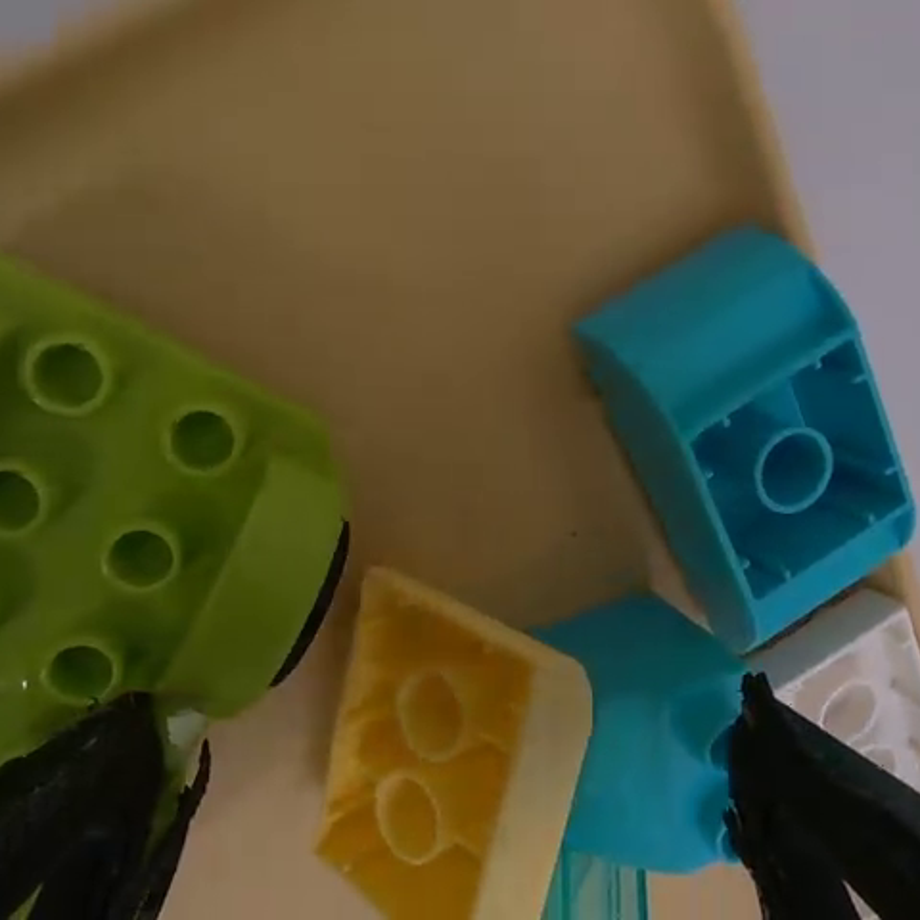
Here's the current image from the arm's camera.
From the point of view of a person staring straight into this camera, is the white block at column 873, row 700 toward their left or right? left
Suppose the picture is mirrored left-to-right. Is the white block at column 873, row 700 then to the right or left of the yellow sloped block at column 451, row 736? left
